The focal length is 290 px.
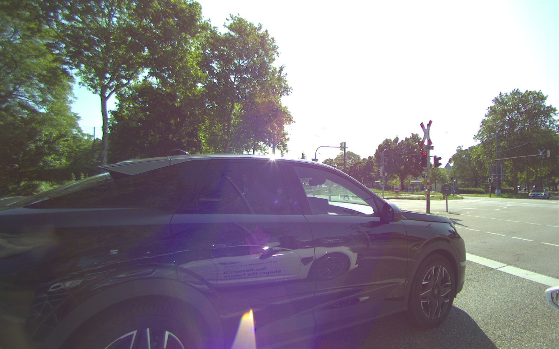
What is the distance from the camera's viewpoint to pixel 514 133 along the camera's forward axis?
4681 cm

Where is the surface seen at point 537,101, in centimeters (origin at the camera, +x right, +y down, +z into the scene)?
(4362, -1230, 4893)

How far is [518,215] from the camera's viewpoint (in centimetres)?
1282

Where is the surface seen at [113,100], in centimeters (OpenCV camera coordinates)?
(-1022, -443, 1740)

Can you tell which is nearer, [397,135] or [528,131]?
[528,131]

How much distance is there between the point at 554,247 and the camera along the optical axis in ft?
21.2

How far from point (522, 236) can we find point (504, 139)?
52275mm

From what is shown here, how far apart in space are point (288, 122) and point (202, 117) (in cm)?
789

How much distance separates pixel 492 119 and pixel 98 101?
197ft

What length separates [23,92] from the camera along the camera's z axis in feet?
61.9

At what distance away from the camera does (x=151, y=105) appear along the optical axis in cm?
2574

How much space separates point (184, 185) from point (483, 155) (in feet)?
207

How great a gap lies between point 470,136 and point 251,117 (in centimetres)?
5405

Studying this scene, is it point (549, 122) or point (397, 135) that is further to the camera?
point (397, 135)

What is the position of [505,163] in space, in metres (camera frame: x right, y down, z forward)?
(43.76, -2.56, 55.93)

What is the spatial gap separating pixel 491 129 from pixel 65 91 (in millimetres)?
60759

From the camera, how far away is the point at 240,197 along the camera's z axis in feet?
10.5

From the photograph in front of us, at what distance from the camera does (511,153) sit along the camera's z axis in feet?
154

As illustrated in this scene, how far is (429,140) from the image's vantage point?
14.0 meters

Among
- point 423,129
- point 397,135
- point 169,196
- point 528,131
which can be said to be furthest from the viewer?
point 397,135

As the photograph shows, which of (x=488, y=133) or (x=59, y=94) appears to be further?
(x=488, y=133)

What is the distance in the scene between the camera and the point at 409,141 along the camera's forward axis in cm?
6212

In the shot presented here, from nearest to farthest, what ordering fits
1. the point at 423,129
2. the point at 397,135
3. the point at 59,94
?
the point at 423,129, the point at 59,94, the point at 397,135
